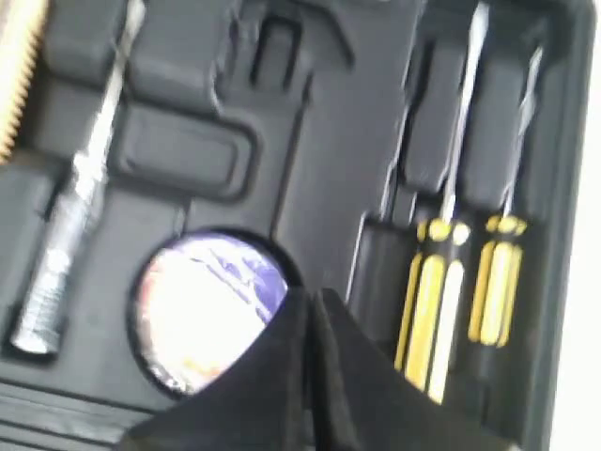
Judging by eye, the spot at column 414, row 178 is 7.7 inches from the camera.
In the real scene, the spot at column 414, row 178 and the spot at column 185, row 155 are separated by 3.8 inches, point to point.
The distance from the camera to the spot at column 152, row 27 is 7.5 inches.
As the crow flies, the spot at column 152, row 27 to the spot at column 324, row 193 is 3.8 inches.
The segment joining the spot at column 80, row 138 and the spot at column 147, row 363 has a length of 3.6 inches.
The estimated depth of the spot at column 80, row 138 from the camera is 7.3 inches.
